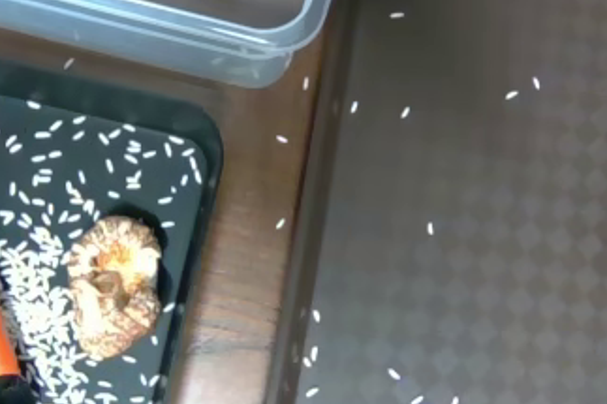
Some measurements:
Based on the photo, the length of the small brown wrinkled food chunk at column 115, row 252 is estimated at 6.2 cm.
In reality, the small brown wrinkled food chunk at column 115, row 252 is 3.7 cm wide.
